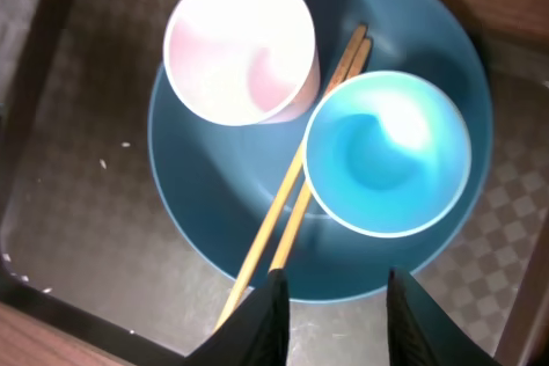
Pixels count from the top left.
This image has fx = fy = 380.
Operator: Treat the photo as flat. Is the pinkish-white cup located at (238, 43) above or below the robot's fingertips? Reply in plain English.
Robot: The pinkish-white cup located at (238, 43) appears above the robot's fingertips in the photo.
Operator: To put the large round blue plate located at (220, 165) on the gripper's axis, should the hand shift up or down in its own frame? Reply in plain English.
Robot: The gripper should go down.
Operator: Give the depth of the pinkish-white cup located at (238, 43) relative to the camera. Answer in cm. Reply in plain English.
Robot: Estimated at 23.4 cm.
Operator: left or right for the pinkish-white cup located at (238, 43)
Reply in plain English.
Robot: Left, no doubt.
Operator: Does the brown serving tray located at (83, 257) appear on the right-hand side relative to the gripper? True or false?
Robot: false
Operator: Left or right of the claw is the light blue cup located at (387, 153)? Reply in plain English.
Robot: Hmm, right.
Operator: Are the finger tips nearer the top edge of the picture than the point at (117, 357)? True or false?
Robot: True.
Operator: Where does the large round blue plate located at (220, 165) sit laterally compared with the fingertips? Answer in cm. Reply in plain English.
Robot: Estimate: 7.8 cm to the left.
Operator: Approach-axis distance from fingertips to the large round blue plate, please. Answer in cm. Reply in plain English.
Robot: Approx. 17.0 cm.
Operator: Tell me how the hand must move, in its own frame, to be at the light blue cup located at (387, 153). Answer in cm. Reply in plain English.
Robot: The TCP reaches the light blue cup located at (387, 153) after a tool-frame translation of 3.9 cm to the right, 3.0 cm down and 16.4 cm forward.
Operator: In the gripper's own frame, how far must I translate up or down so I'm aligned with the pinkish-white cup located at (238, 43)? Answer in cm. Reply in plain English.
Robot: In gripper coordinates, the vertical correction needed to align with the pinkish-white cup located at (238, 43) is 4.1 cm up.
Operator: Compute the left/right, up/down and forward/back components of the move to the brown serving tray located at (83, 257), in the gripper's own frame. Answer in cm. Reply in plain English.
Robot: Move the gripper 19.2 cm to the left, 11.7 cm down and 15.9 cm forward.
